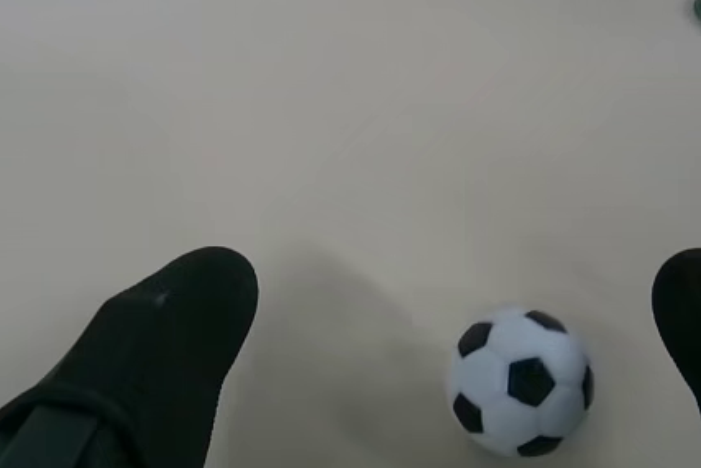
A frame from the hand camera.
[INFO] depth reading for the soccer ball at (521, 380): 3.9 inches.
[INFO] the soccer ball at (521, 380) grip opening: 0.9 inches.
